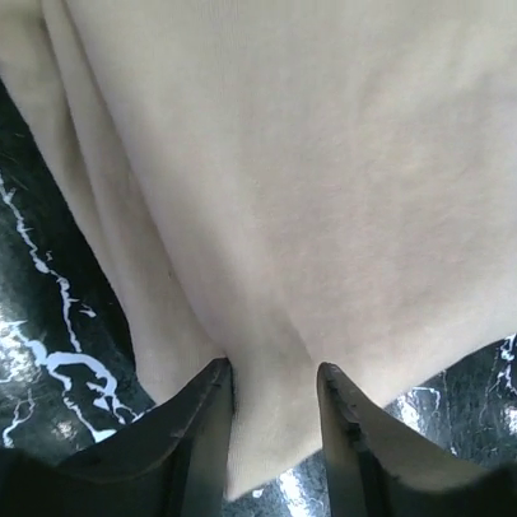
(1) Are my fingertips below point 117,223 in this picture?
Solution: yes
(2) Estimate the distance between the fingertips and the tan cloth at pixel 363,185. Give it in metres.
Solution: roughly 0.067 m
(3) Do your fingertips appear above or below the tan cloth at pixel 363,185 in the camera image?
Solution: below
